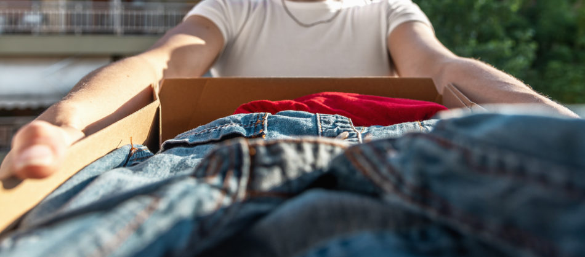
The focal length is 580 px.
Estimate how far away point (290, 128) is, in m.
0.683
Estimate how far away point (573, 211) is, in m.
0.399
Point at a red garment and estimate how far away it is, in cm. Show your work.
Pixel: (351, 107)
Edges: (241, 105), (446, 109)
Size in the image = sqrt((446 - 241)**2 + (109 - 105)**2) = 205 px
Actual size ~ 27.0 cm
Distance from the camera = focal length * actual size / size in the image = 580 * 27.0 / 205 = 76.4 cm
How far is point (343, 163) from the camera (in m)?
0.496
